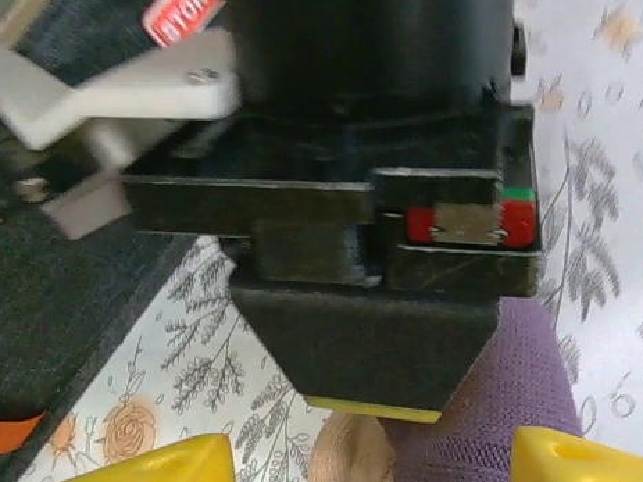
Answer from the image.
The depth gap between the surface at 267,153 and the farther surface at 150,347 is 151 mm.
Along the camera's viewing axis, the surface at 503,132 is 88 mm out.
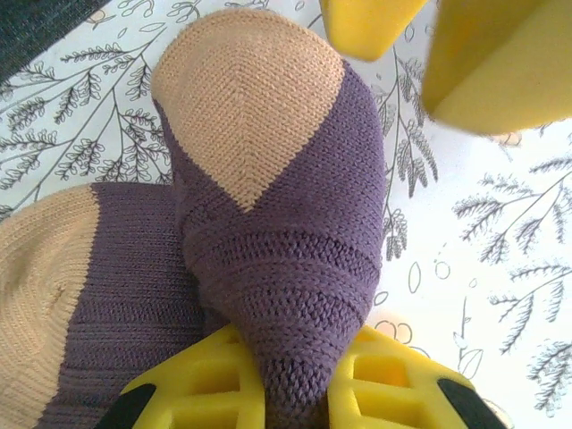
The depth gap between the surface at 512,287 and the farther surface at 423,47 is 36 mm.
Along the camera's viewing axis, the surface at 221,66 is 80 mm out.
